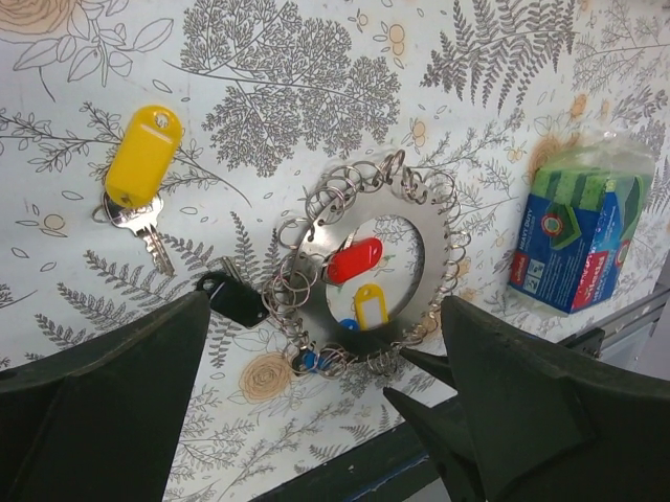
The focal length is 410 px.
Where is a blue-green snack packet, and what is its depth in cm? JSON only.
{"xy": [581, 235], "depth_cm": 32.4}
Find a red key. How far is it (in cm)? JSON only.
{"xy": [354, 259], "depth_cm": 27.2}
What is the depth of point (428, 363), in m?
0.29
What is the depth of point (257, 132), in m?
0.21
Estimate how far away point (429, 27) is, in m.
0.24
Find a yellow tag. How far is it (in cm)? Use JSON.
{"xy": [370, 305], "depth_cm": 30.3}
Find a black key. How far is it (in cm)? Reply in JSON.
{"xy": [232, 297], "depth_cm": 23.7}
